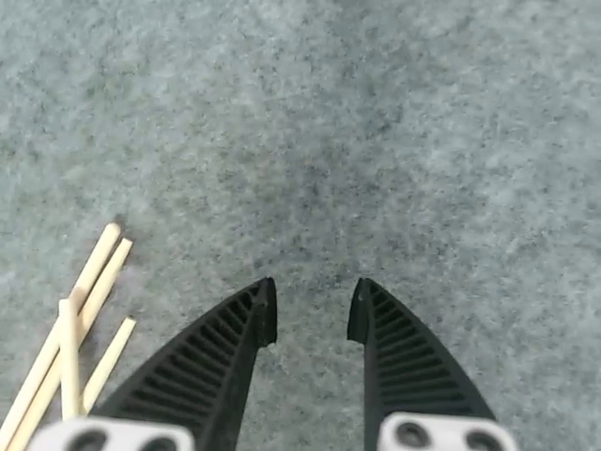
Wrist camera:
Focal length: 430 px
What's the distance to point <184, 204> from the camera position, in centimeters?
About 16.1 centimeters.
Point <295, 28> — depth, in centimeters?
Its depth is about 15.9 centimeters.
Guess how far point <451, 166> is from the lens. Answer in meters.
Approximately 0.145 meters.
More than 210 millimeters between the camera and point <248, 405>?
No
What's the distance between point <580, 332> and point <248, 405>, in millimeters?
They're about 110 millimeters apart.
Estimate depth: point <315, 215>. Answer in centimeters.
The depth is 15.1 centimeters.
